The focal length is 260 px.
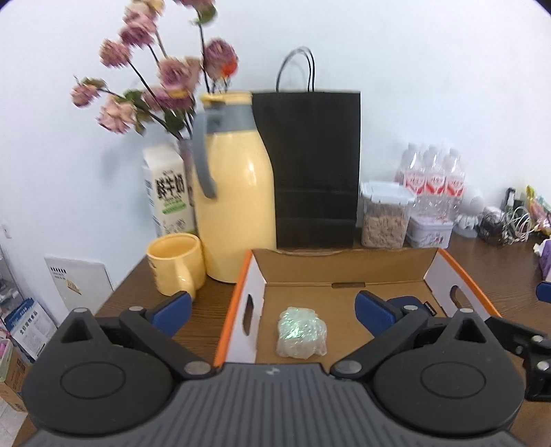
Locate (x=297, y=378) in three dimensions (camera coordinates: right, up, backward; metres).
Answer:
(0.006, -0.036, -0.055)

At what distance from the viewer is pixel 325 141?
1.542ft

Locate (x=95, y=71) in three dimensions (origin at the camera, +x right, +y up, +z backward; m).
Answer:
(-0.533, 0.475, -0.516)

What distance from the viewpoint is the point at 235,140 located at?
363mm

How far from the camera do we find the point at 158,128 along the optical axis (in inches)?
23.18

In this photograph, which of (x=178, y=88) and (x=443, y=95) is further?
(x=443, y=95)

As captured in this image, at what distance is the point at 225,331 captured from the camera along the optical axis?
242 millimetres

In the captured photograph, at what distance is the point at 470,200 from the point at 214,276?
0.648m

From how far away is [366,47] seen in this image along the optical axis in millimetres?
466

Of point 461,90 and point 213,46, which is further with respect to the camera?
point 461,90

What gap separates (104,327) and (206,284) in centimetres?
36.5

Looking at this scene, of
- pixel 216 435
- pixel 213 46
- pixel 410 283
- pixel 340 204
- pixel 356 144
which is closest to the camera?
pixel 216 435

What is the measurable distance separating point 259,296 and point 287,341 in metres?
0.121

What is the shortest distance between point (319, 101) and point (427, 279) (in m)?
0.384

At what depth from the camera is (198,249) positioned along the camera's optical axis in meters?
0.409

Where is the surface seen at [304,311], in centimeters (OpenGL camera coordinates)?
(3.6, -9.3, -28.4)

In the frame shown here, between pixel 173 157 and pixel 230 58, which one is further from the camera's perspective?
pixel 173 157

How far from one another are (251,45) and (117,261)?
31.16 inches

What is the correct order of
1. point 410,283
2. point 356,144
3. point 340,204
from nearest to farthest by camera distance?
point 410,283
point 356,144
point 340,204

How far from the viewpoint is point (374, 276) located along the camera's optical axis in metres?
0.407

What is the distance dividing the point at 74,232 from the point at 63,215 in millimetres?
82

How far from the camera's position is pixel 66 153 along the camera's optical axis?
62.7 centimetres

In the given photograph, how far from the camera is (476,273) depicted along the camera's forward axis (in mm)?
409
